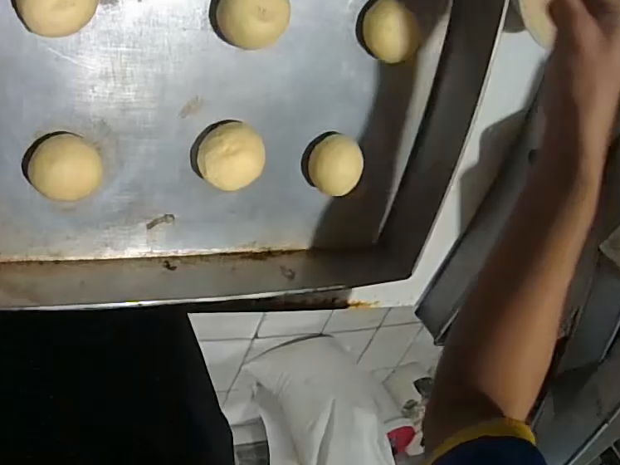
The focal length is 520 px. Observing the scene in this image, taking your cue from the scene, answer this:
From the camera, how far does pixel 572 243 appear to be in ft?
1.16

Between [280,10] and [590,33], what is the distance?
22.2cm

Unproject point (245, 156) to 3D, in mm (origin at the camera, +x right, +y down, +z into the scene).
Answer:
(-49, -58, 395)

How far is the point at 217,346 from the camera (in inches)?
72.50

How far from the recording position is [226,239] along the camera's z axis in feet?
1.53

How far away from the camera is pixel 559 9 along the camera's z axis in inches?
11.90

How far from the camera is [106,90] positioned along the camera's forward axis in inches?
13.23

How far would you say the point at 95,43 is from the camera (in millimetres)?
311

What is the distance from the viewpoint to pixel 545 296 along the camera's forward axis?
0.37 meters

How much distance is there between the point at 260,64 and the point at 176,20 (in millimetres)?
79

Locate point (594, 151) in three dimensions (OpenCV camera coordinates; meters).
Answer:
(0.208, -0.051, 0.325)

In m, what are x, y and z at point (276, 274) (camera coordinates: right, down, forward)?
(-0.030, 0.038, 0.477)

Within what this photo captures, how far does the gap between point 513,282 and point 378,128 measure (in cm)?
20.5

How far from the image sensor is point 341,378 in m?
1.83

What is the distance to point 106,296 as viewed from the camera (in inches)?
14.74
